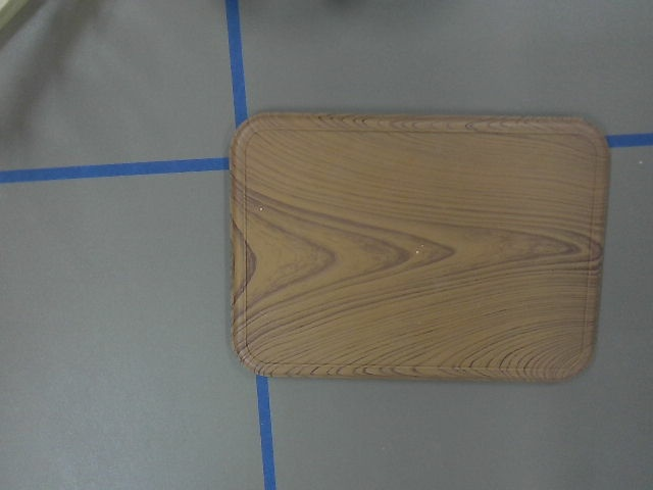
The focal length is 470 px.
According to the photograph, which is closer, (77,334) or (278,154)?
(278,154)

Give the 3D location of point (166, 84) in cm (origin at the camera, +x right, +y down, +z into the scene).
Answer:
(-12.9, -13.2, 38.3)

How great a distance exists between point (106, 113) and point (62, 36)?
0.069 metres

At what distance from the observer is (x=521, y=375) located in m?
0.398

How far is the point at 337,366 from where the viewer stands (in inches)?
15.63

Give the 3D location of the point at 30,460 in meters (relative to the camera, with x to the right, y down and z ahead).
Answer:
(-0.264, 0.189, 0.419)

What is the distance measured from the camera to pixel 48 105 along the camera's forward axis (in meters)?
0.386

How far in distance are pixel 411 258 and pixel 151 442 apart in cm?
27.7

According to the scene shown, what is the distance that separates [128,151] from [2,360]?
21.4 centimetres

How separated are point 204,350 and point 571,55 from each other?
385mm

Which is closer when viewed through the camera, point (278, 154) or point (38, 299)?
point (278, 154)

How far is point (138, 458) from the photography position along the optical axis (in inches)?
16.42

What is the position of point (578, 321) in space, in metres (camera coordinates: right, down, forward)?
(0.208, 0.061, 0.392)

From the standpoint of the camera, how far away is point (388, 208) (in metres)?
0.379

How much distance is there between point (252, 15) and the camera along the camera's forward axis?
37.7 cm

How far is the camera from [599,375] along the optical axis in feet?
1.319

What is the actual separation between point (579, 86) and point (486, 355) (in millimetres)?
230

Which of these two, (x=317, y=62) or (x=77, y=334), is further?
(x=77, y=334)

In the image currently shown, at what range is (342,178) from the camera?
0.378 m

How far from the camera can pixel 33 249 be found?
399 mm

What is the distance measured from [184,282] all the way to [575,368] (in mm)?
337
